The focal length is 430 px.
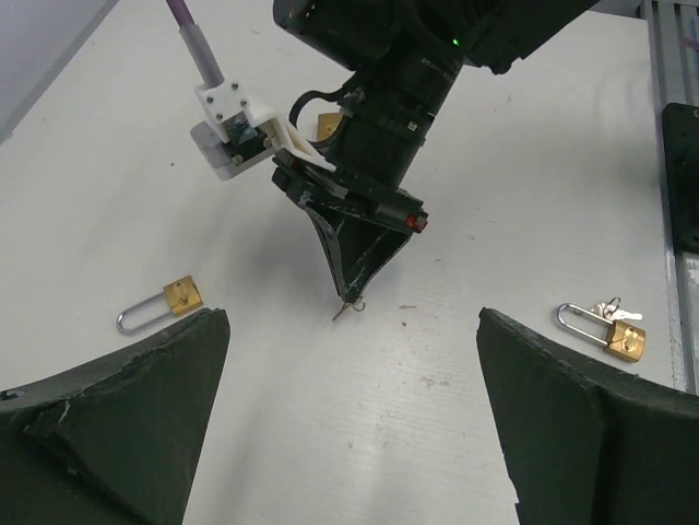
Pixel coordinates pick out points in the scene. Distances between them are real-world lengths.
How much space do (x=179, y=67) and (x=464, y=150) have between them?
0.360 meters

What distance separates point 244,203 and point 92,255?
0.151m

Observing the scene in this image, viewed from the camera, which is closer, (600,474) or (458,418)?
(600,474)

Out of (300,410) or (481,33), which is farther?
(300,410)

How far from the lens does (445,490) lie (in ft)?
1.049

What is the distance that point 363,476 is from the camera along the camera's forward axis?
32.4 centimetres

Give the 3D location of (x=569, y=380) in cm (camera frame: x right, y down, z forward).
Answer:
(4.4, 2.3, 8.6)

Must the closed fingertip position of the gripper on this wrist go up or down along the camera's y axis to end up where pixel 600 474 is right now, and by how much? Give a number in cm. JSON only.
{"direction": "down", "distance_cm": 1.9}

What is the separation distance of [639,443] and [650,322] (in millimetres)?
390

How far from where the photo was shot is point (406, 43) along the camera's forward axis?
9.81 inches

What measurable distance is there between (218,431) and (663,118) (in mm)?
574

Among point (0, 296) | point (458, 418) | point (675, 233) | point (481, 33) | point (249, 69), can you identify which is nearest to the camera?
point (481, 33)

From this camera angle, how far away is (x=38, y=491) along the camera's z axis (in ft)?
0.211

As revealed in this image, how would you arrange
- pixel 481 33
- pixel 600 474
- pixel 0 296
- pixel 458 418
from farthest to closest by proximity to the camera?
1. pixel 0 296
2. pixel 458 418
3. pixel 481 33
4. pixel 600 474

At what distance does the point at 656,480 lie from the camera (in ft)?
0.201

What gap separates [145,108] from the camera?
49.1 cm

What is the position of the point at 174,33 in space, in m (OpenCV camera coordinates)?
(-0.228, -0.303, 0.551)

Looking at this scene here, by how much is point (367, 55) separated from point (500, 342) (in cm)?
19.0

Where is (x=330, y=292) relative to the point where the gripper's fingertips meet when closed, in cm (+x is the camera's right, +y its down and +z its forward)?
(-1.8, 0.5, 24.1)

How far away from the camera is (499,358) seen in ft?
0.416

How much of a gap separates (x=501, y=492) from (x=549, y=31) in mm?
312

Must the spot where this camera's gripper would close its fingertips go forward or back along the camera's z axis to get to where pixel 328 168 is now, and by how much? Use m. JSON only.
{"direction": "forward", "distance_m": 0.112}

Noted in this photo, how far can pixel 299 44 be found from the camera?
1.781ft

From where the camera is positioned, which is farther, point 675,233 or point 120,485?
point 675,233

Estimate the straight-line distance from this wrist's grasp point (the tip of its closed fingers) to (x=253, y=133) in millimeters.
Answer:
134

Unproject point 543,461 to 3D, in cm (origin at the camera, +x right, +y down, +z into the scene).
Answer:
(4.4, 4.4, 9.7)

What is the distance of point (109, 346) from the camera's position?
0.366m
